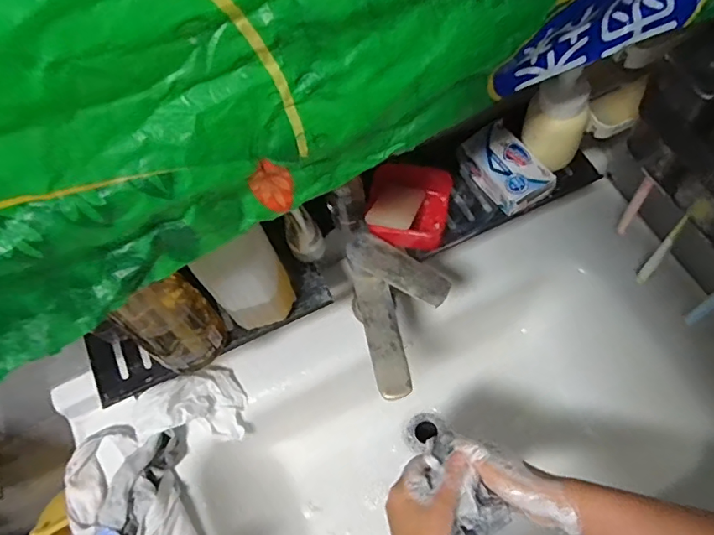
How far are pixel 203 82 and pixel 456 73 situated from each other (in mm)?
140

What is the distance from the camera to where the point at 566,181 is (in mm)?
579

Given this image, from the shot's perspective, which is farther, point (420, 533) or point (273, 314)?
point (273, 314)

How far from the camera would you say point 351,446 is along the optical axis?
716mm

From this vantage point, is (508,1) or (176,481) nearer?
(508,1)

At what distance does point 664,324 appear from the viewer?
63.9 cm

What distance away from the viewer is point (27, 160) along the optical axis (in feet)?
0.743

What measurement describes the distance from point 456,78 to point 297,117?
99mm

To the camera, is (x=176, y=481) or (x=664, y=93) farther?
(x=176, y=481)

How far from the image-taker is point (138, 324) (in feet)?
1.514

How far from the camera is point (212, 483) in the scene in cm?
61.5

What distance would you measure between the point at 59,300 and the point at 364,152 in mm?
189

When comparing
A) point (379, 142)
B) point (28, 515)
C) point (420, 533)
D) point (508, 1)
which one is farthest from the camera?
point (28, 515)

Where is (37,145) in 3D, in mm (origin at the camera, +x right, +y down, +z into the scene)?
(-128, -48, 225)

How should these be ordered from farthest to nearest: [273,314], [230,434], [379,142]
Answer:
1. [230,434]
2. [273,314]
3. [379,142]

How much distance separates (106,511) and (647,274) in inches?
26.03

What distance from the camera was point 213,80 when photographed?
0.796 feet

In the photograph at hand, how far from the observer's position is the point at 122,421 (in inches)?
25.58

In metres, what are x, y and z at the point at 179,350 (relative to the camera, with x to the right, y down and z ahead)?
(-0.162, 0.080, 0.480)

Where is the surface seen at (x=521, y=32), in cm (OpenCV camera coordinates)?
(9.4, -13.1, 28.9)

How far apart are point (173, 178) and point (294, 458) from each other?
54.2 centimetres

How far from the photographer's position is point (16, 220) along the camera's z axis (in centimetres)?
23.8
